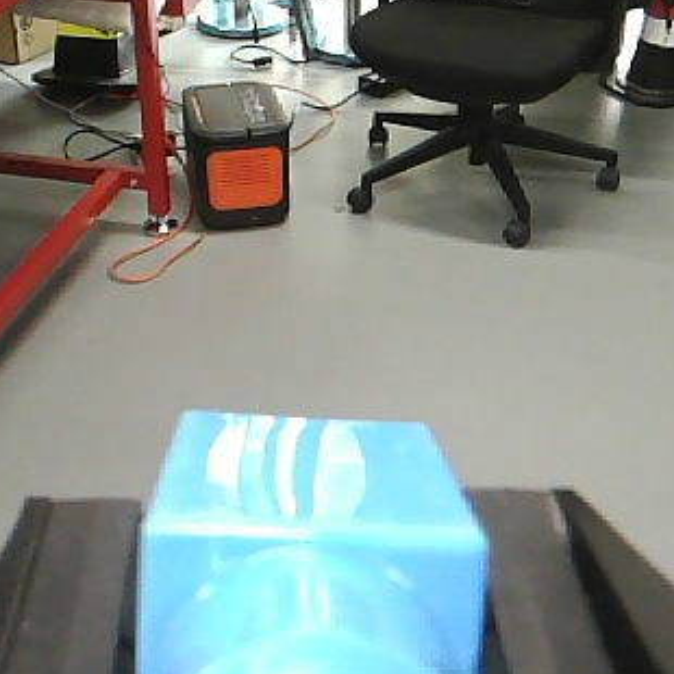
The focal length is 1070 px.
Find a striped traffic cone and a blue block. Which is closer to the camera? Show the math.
Striped traffic cone: pixel (659, 79), depth ~ 300.3 cm
Blue block: pixel (318, 546), depth ~ 8.9 cm
Comparison: 8.9 < 300.3
Closer: blue block
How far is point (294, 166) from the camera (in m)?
2.726
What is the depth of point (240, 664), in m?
0.080
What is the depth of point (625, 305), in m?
2.137
